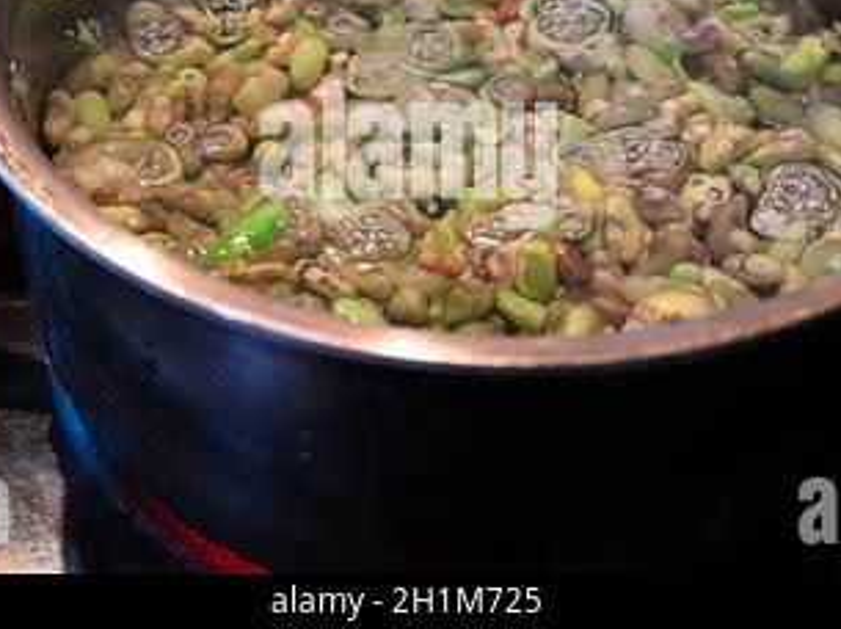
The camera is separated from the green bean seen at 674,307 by 407mm.
